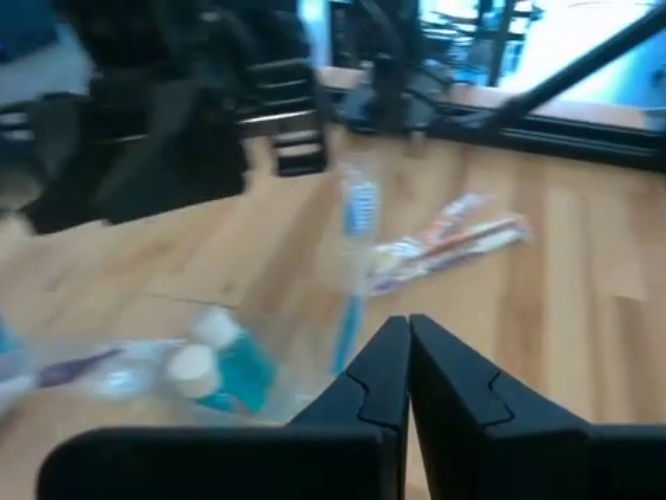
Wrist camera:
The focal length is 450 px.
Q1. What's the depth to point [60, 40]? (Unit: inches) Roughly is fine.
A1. 134 in

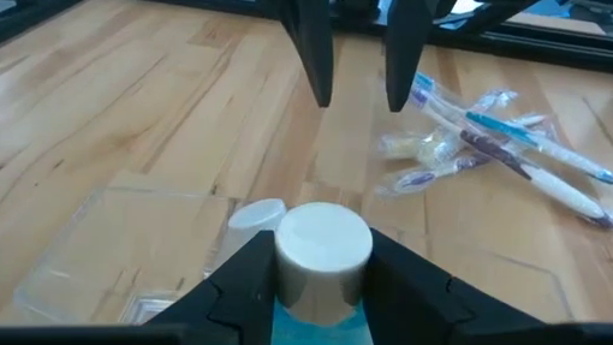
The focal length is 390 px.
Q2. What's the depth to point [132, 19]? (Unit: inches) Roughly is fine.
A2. 19 in

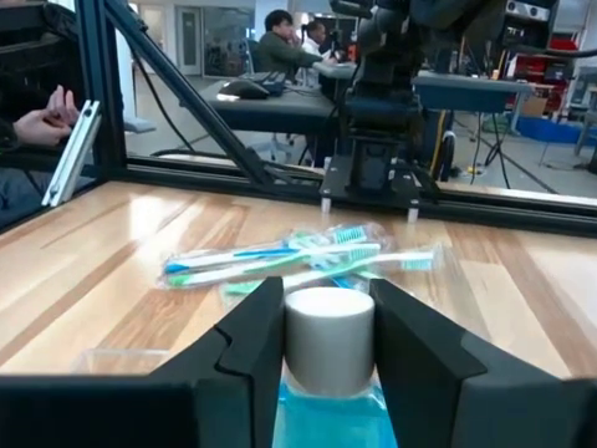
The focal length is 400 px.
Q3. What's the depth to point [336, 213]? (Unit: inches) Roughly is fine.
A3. 20 in

